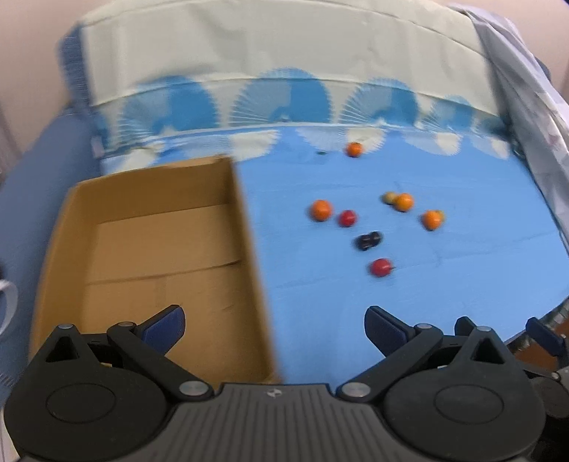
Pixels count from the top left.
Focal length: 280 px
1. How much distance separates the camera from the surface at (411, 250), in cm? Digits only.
47.1
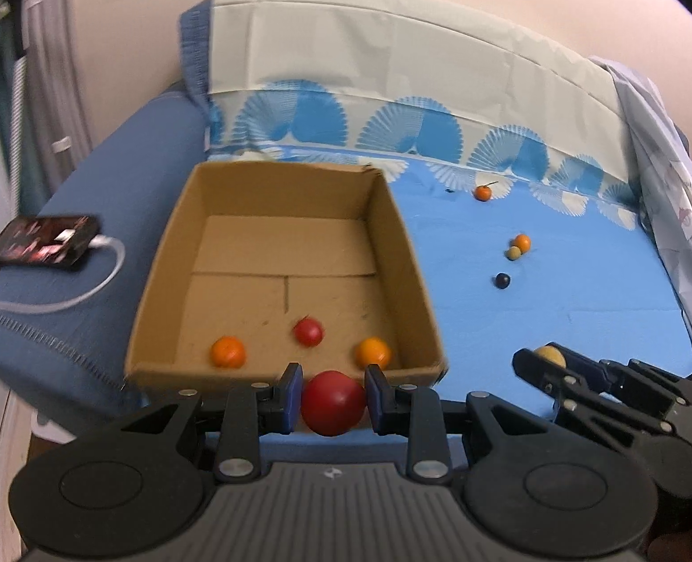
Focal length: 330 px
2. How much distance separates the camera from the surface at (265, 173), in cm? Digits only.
47.3
